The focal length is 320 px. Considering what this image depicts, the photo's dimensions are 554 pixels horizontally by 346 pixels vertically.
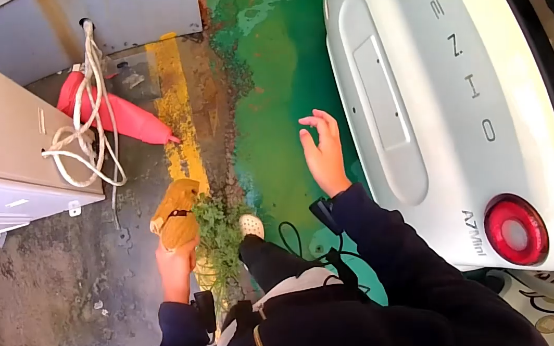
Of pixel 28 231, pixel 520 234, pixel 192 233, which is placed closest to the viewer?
pixel 192 233

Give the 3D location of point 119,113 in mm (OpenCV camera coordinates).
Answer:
(-703, -274, 1298)

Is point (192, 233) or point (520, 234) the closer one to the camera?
point (192, 233)

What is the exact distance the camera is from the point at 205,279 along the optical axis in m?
1.28

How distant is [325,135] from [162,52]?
1.25m

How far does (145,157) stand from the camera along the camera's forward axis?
1388 mm

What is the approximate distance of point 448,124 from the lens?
2.316 feet

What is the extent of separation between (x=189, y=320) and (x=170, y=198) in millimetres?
198

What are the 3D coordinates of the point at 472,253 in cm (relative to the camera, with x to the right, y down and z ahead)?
(54.1, 21.1, 74.1)

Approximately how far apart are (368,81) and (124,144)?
43.11 inches

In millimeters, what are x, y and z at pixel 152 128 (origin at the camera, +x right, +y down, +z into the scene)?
(-549, -204, 1341)

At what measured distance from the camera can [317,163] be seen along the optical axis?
1.677 ft

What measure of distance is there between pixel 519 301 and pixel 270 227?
46.69 inches

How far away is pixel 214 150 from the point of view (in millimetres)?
1433

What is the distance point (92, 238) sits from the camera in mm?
1302

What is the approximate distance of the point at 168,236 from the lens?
471mm

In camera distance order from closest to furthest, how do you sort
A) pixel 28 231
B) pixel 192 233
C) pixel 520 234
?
pixel 192 233, pixel 520 234, pixel 28 231

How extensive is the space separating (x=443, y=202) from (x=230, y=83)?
1.08m

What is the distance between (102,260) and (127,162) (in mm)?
480

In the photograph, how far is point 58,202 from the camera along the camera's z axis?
1243 millimetres

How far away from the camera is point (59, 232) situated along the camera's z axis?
1.28 m
